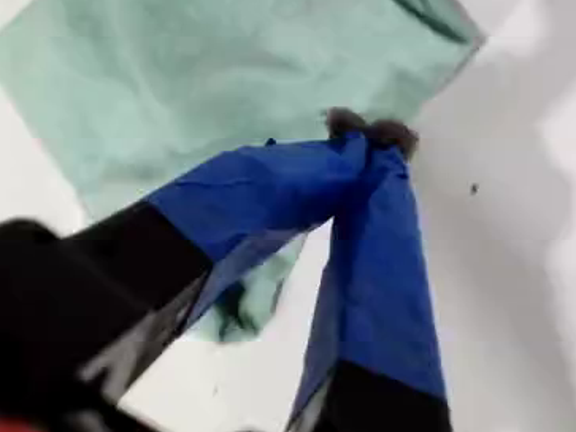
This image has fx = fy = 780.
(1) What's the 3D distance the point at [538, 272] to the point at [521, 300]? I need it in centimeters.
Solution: 1.1 centimeters
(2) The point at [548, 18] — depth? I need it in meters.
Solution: 0.229 meters
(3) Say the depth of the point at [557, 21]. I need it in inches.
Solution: 8.9 inches
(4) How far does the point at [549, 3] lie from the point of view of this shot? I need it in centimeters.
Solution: 22.8 centimeters
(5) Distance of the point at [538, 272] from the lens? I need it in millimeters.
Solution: 240 millimeters
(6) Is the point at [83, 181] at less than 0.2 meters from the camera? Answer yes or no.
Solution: No
